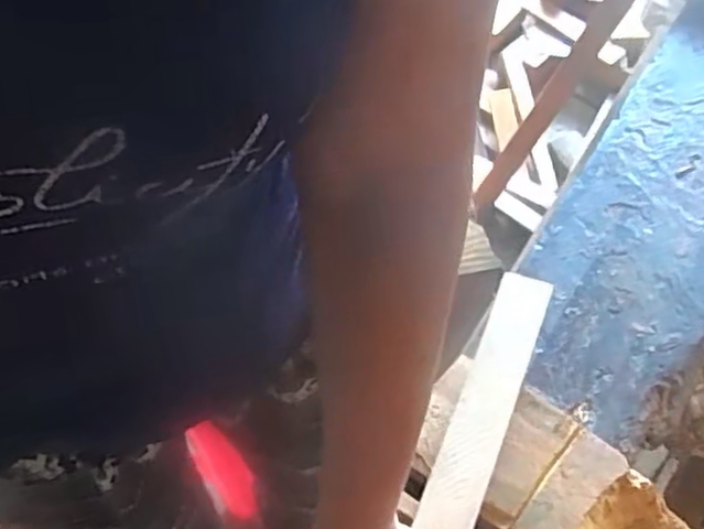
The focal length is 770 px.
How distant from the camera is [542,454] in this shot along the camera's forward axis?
0.49m

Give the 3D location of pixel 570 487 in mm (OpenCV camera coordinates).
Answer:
(142, 145, 480)

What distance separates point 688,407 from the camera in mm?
582

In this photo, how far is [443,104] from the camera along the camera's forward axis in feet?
0.94

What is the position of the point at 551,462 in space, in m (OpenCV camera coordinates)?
(0.132, 0.131, 0.489)

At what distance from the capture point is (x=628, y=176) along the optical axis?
0.68 metres

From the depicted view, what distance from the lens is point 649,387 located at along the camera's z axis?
0.56 m

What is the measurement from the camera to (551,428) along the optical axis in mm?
501

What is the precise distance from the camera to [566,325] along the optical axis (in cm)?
59.7

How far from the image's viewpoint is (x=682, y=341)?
584 millimetres

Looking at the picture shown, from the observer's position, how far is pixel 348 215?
0.32 m

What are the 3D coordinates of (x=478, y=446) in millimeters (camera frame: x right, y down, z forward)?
(81, 116, 473)
